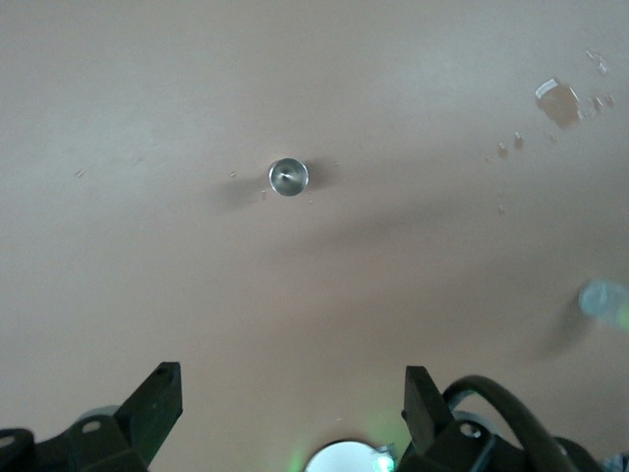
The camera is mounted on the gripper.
**Question:** Straight-line distance, pixel x=568, y=185 to the jigger seen at x=289, y=176? Tell me briefly.
**Answer:** Straight line: 50.5 cm.

**Question:** For the jigger seen at x=289, y=176 and pixel x=602, y=178, which is farther from the camera? Tell me briefly.
**Answer:** pixel x=602, y=178

**Question:** Of the two, pixel x=239, y=434 and pixel x=89, y=91, which is closest to the camera? Answer in a sentence.
**Answer:** Pixel x=89, y=91 is nearer the lens.

